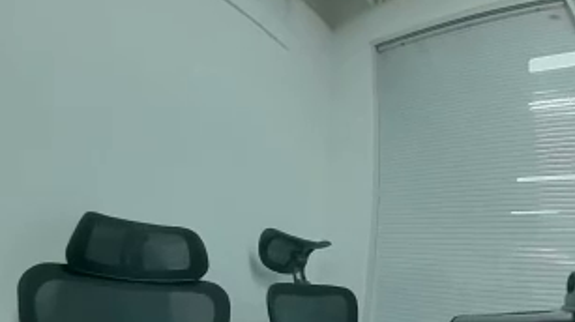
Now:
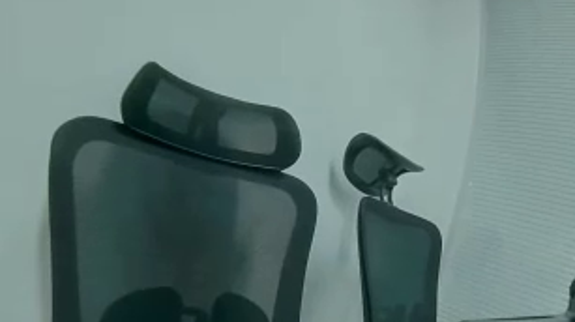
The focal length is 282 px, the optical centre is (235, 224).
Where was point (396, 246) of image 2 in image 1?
[313, 316]
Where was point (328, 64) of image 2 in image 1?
[237, 172]
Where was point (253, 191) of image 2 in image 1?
[178, 298]
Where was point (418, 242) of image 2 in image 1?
[335, 307]
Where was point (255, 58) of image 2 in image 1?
[172, 182]
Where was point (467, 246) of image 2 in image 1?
[382, 300]
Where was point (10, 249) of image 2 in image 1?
out of view
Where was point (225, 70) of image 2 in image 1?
[148, 197]
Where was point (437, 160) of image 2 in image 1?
[343, 231]
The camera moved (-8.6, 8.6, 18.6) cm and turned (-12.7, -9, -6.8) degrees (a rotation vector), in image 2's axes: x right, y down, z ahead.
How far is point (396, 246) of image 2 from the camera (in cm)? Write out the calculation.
In image 1: (313, 316)
Lens distortion: too large to triangulate
Depth ≈ 74.7 cm
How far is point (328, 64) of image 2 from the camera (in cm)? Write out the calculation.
In image 1: (237, 172)
Lens distortion: too large to triangulate
Depth ≈ 79.1 cm
